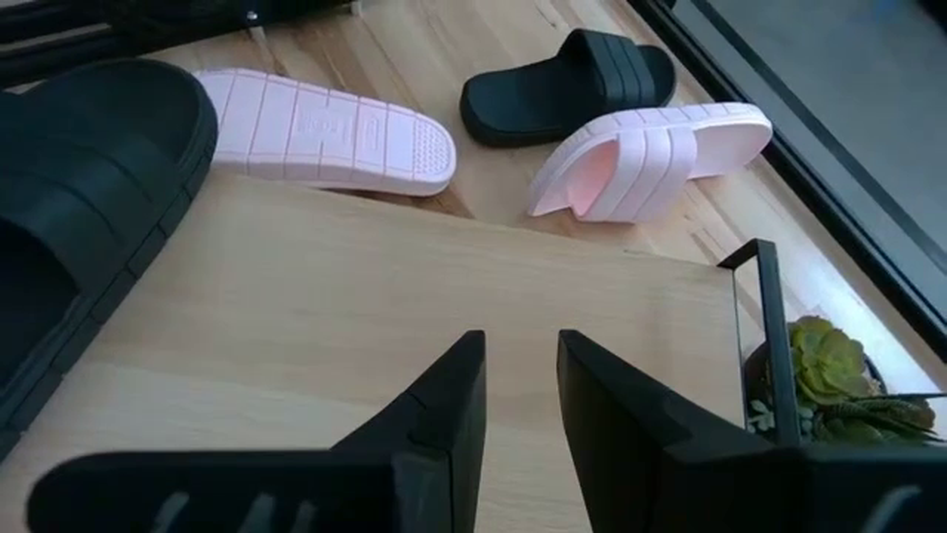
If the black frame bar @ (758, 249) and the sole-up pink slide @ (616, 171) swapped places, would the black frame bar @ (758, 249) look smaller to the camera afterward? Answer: yes
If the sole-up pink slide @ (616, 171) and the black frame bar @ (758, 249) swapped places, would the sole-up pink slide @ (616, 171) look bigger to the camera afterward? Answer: yes
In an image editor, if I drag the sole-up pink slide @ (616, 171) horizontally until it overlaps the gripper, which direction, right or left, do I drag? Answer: left
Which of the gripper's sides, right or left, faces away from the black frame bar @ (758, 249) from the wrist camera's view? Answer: left
